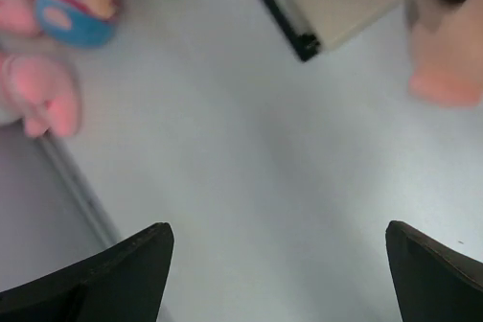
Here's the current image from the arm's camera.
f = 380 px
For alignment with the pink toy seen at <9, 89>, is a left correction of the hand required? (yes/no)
Yes.
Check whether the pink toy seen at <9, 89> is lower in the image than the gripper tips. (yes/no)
No.
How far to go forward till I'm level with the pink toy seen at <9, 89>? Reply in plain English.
Around 25.6 cm to go.
